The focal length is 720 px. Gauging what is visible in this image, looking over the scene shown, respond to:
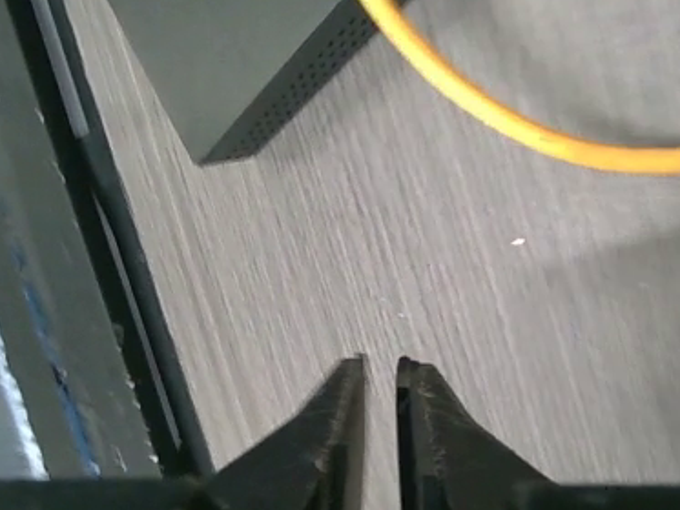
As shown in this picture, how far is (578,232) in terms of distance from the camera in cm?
18.8

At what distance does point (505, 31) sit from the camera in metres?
0.19

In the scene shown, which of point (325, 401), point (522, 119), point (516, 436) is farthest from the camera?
point (516, 436)

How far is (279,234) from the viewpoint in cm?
26.0

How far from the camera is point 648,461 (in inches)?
7.37

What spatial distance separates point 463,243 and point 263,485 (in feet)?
0.47

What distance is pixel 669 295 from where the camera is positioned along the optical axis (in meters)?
0.18

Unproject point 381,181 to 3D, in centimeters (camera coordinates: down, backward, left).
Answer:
(-2.3, -22.6, -1.4)

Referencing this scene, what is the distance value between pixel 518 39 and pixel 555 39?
10 millimetres

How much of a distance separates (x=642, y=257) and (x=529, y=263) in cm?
3.2

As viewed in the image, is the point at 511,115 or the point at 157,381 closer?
the point at 511,115

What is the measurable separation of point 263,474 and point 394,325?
0.15 m

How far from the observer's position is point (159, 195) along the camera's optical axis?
29.8 cm

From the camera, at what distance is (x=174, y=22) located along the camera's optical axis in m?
0.23

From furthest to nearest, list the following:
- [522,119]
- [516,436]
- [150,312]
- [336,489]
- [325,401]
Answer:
[150,312] → [516,436] → [522,119] → [325,401] → [336,489]

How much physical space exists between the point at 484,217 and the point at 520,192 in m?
0.01

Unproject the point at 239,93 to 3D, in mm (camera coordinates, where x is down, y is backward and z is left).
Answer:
(-48, -220, 30)

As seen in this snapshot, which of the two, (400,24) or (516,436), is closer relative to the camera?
(400,24)

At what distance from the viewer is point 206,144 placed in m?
0.23

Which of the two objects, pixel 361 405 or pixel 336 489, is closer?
pixel 336 489

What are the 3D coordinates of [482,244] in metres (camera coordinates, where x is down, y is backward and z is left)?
(-0.003, -0.208, -0.042)

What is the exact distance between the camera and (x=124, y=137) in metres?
0.30

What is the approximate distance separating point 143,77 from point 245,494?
0.796 feet
